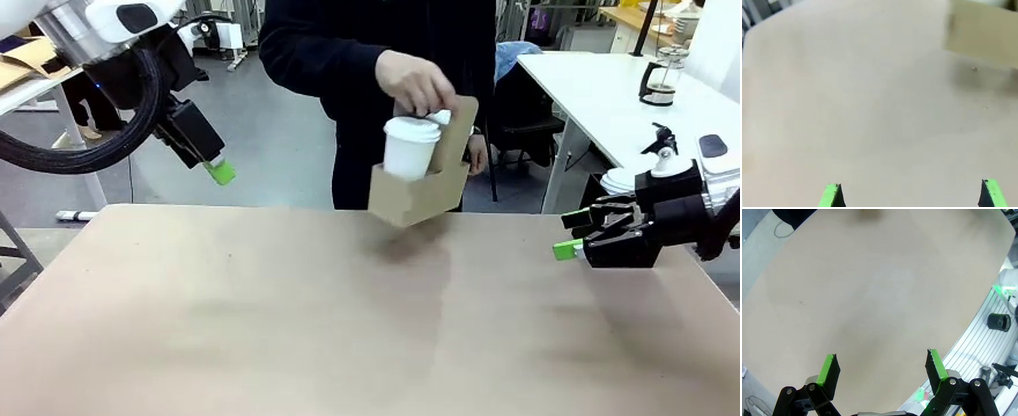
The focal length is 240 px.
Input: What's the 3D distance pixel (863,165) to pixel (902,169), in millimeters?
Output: 61
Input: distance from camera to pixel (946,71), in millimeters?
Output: 447
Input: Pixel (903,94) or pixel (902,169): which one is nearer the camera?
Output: pixel (902,169)
